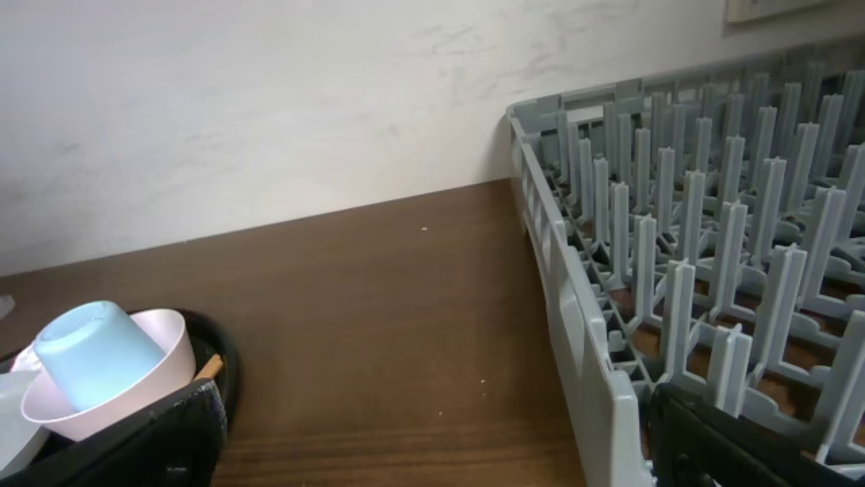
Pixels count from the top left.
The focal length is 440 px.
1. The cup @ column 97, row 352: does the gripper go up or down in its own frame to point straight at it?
To aim directly at the cup @ column 97, row 352, the end effector must shift, in its own frame, down.
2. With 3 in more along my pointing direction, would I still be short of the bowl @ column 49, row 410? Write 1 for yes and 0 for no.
1
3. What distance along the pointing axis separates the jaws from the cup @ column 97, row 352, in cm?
The cup @ column 97, row 352 is 18.7 cm ahead.
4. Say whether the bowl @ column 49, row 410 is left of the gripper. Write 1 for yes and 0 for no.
1
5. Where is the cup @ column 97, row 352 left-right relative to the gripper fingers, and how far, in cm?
Close to 24.8 cm to the left.
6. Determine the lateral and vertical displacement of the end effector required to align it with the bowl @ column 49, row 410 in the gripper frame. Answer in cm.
It's 28.4 cm to the left and 17.8 cm down.
